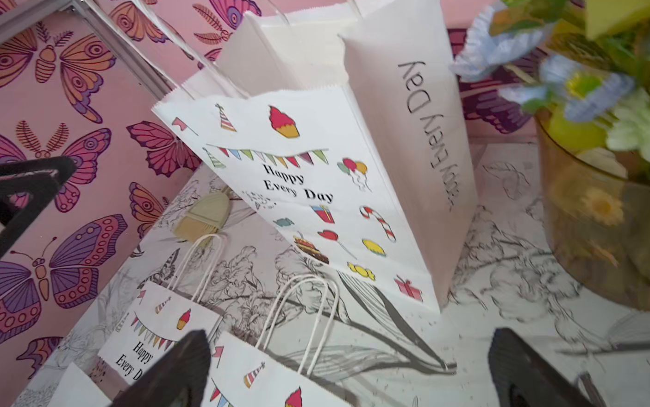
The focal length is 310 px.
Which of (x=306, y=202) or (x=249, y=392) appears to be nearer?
(x=306, y=202)

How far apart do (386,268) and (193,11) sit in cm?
51.2

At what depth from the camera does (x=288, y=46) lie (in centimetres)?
28.5

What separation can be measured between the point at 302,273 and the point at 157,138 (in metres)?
0.546

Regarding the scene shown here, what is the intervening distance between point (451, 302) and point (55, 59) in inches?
31.02

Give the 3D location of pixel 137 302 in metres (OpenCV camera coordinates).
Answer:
(-0.310, 0.151, 0.562)

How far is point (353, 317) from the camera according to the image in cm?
37.7

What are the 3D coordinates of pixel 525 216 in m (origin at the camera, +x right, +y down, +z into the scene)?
(0.231, 0.014, 0.345)

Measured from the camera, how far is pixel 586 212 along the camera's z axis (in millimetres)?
218

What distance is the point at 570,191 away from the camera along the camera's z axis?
223 millimetres

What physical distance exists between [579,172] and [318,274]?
1.028 ft

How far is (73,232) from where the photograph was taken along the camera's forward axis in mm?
671

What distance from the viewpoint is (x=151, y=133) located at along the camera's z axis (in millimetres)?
760

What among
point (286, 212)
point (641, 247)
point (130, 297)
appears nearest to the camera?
point (641, 247)

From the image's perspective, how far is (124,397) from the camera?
77 mm

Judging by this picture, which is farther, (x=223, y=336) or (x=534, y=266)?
(x=223, y=336)

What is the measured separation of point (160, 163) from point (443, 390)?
74.9cm

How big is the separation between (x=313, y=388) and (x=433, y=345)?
0.435 ft

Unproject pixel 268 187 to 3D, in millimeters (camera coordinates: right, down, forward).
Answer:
(-56, -17, 319)

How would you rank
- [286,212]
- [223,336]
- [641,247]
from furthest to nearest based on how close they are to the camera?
[223,336] → [286,212] → [641,247]

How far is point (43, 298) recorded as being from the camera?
0.649m

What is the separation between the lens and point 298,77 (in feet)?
1.025

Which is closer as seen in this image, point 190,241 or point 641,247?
point 641,247
